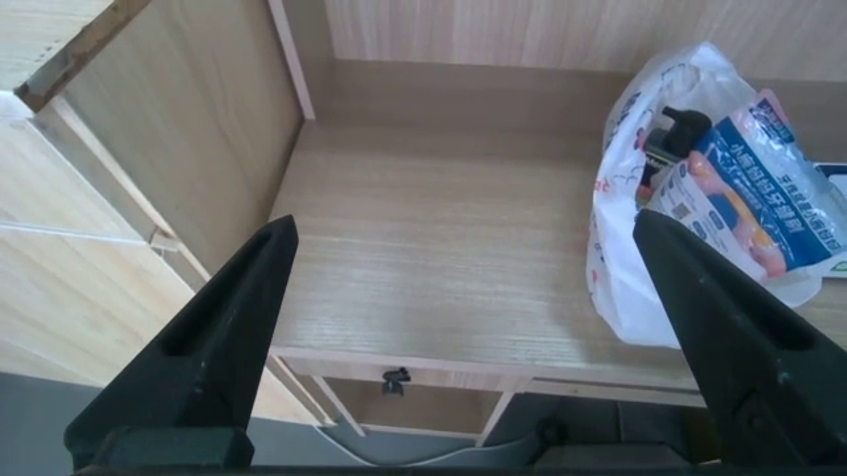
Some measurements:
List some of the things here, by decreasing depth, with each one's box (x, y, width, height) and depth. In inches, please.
wooden drawer: [314, 377, 199, 69], 38.3 in
wooden cabinet: [270, 0, 577, 443], 21.5 in
white plastic bag: [586, 42, 235, 306], 20.8 in
wooden drawer: [285, 357, 243, 34], 20.6 in
wooden drawer: [525, 378, 180, 29], 20.2 in
wooden cabinet: [0, 0, 302, 386], 13.4 in

